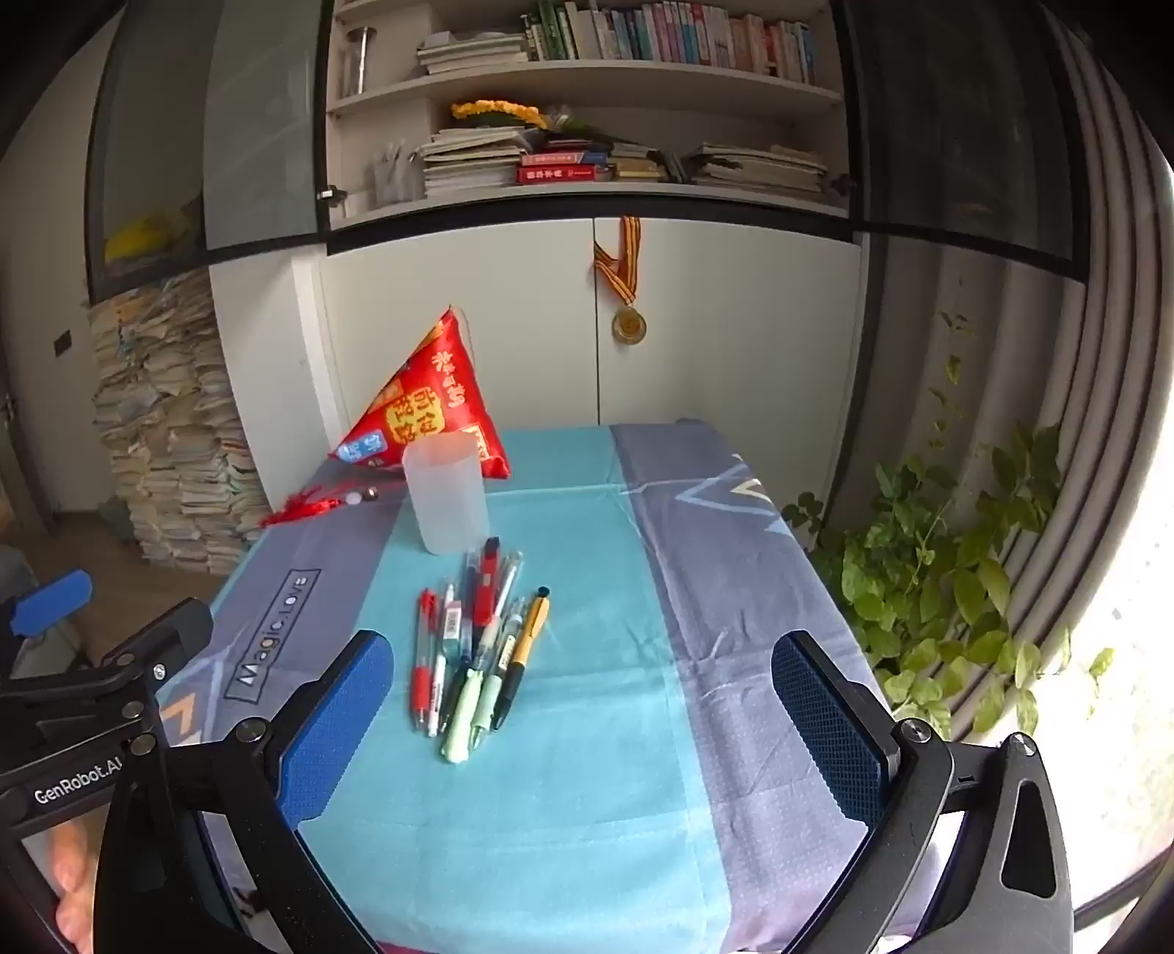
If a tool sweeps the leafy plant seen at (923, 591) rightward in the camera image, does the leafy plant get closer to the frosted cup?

No.

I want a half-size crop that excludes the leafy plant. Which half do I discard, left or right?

Right.

